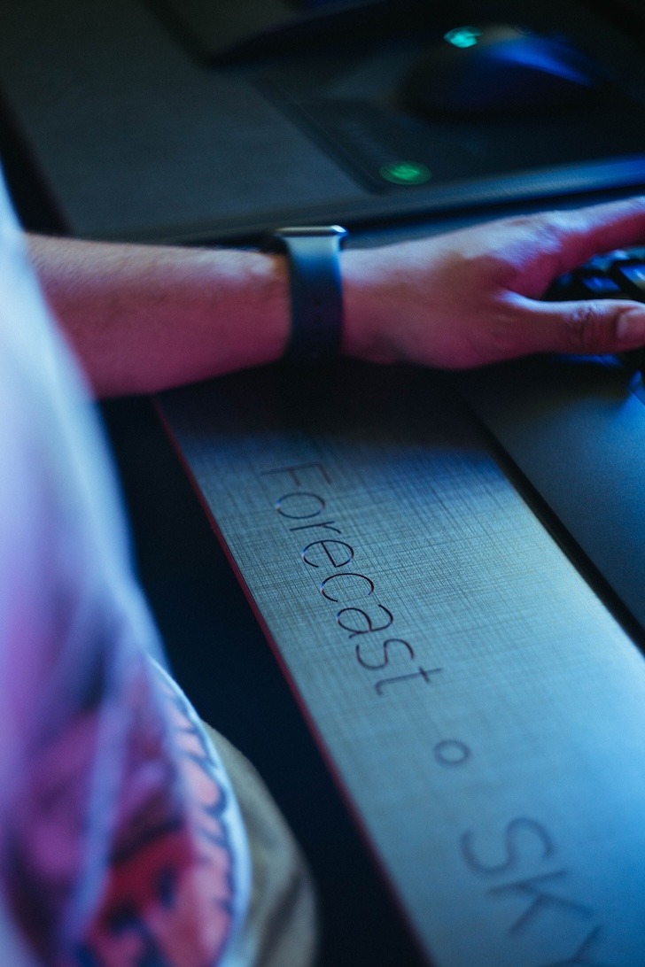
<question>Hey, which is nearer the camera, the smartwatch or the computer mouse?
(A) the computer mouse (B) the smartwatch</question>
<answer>(B) the smartwatch</answer>
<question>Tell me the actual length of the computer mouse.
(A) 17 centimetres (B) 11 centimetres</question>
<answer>(B) 11 centimetres</answer>
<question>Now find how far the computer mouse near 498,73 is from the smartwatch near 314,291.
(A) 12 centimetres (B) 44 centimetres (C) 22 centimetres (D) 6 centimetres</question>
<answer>(C) 22 centimetres</answer>
